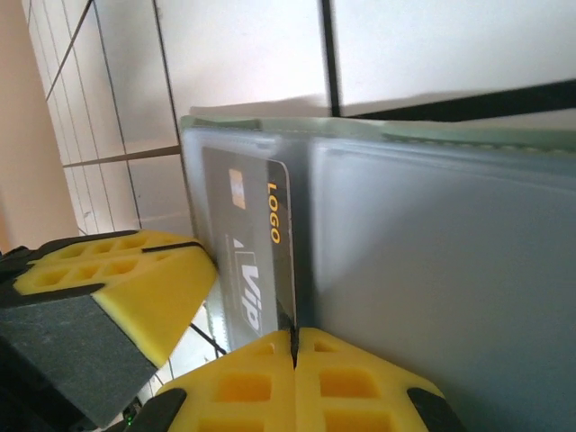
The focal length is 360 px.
**Question:** lateral offset of the credit card at pixel (256,244) from the gripper fingers? Measure in centimetres. No need to be exact. Answer in JSON. Count right as positive.
**Answer:** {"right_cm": -1}

**Question:** Tell me which way, left or right, the TCP should go for the holder at pixel (432,271). Answer in JSON.
**Answer:** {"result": "right"}

**Question:** In the end effector's frame, what's the up/down move from the current aim to the holder at pixel (432,271)? Measure in centimetres. No need to be exact. Answer in JSON. Count up as positive.
**Answer:** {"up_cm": 4}

**Question:** In the wrist-mounted camera's frame, is an up or a down shift needed to point at the credit card at pixel (256,244)? Answer in JSON.
**Answer:** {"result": "up"}

